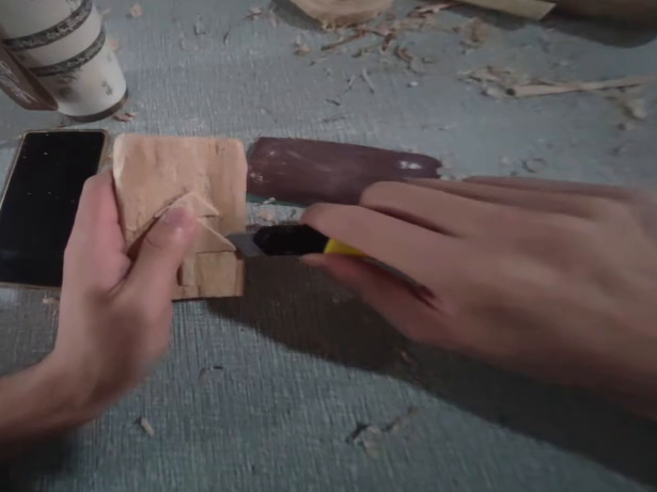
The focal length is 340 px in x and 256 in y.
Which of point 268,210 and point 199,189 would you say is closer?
point 199,189

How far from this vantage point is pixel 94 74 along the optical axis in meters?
0.174

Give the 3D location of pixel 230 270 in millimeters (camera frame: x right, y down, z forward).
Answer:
(-49, 19, 187)

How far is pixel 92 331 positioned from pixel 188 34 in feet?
1.071

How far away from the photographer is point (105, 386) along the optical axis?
135mm

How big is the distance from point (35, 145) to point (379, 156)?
0.254m

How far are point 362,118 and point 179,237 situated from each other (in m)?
0.192

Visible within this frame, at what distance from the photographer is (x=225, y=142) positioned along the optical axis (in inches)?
6.30

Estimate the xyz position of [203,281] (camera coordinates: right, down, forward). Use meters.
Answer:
(-0.062, 0.028, 0.180)

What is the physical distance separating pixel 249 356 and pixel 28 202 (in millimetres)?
204

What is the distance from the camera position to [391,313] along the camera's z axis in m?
0.182

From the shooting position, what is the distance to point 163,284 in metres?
0.141

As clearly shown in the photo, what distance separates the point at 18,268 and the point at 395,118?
0.998ft

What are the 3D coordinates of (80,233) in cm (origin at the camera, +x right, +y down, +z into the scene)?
(-10.7, -0.4, 12.9)

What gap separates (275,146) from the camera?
0.793 ft

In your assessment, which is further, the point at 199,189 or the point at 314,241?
the point at 314,241

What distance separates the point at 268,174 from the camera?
9.00 inches

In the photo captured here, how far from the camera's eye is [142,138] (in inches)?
5.26

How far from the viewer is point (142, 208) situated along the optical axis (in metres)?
0.146

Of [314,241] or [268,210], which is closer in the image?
[314,241]

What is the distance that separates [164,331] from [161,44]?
314 mm
